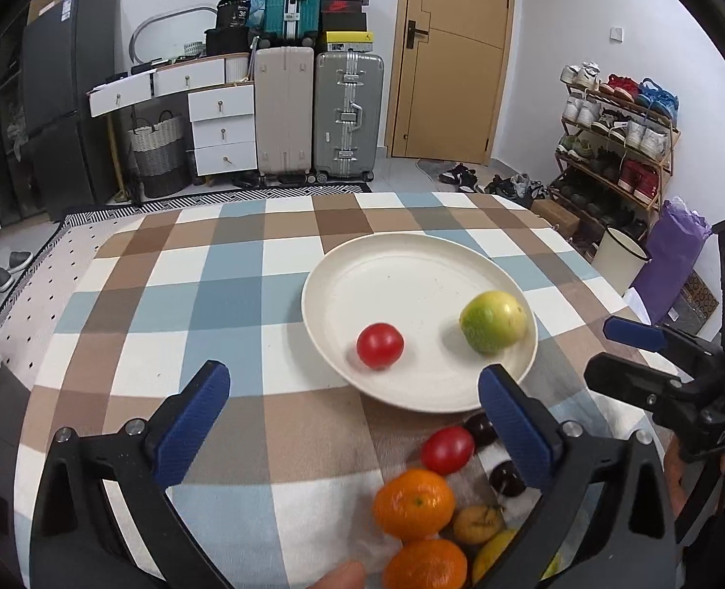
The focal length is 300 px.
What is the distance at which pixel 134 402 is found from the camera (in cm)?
18.2

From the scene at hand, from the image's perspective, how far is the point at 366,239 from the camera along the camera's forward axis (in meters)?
0.332

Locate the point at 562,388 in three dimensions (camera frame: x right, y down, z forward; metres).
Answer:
(0.194, 0.094, 0.232)

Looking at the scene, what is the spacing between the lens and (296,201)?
454mm

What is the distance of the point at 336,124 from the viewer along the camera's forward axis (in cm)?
150.0

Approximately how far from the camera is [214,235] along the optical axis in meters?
0.369

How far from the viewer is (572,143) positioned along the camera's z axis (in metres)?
1.321

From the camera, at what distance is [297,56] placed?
121.0 centimetres

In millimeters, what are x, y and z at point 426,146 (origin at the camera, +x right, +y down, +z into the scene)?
(554, -1260, 2284)

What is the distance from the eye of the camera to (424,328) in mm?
278

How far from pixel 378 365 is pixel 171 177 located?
77.25 inches

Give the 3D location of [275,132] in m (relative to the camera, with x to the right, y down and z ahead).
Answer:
(-0.498, -0.930, 1.491)

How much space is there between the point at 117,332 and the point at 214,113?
5.382ft

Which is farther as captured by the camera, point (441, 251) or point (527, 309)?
point (441, 251)

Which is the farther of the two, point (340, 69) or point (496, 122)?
point (496, 122)

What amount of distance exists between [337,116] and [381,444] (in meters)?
1.695

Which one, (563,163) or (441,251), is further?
(563,163)

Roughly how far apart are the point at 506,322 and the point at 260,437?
208mm

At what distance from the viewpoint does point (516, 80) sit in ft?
6.074

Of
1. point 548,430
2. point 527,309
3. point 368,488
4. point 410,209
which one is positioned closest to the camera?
point 548,430

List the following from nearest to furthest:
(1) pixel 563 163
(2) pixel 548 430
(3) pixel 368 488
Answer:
(2) pixel 548 430
(3) pixel 368 488
(1) pixel 563 163

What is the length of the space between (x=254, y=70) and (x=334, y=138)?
0.630 meters

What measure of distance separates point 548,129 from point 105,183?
344.2 cm
